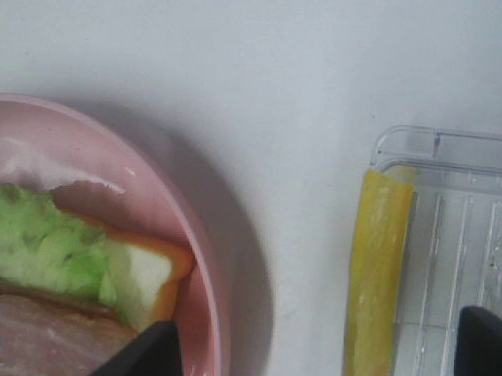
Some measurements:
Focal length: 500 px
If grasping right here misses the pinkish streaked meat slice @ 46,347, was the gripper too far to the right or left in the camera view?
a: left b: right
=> b
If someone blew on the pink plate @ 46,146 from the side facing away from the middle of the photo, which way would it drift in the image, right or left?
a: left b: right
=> b
